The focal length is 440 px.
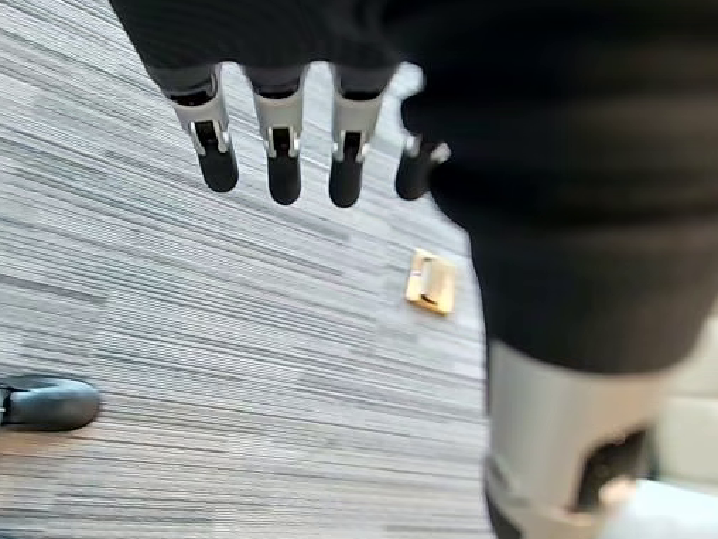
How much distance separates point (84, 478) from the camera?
51.7 cm

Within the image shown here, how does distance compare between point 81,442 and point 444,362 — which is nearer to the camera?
point 81,442

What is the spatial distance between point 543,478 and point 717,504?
1116 mm

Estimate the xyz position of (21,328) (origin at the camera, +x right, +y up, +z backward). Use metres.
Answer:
(-0.388, -0.068, -0.505)

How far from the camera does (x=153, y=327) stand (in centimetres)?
57.2

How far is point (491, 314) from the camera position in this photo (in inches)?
2.67

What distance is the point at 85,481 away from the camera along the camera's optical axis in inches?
20.39

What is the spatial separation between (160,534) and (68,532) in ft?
0.334

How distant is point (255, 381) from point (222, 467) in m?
0.119

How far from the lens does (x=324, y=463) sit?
67.8cm

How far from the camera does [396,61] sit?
0.081 m

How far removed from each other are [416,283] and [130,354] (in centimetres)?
46.7

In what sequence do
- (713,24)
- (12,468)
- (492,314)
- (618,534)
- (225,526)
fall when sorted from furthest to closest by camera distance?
(618,534) → (225,526) → (12,468) → (492,314) → (713,24)

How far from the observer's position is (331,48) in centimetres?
8.5

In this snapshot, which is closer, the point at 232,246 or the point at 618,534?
the point at 232,246

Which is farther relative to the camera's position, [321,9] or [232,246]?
[232,246]

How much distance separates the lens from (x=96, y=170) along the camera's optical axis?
1.838 ft

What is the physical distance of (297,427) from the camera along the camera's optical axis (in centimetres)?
66.1

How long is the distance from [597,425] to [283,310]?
2.036 feet

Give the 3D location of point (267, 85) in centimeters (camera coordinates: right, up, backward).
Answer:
(-2.6, 5.3, -12.7)

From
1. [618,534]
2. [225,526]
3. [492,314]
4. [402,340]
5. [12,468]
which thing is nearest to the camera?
[492,314]

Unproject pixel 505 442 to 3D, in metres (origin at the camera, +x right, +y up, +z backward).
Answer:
(0.025, -0.029, -0.076)

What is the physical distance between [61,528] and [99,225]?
0.355 m
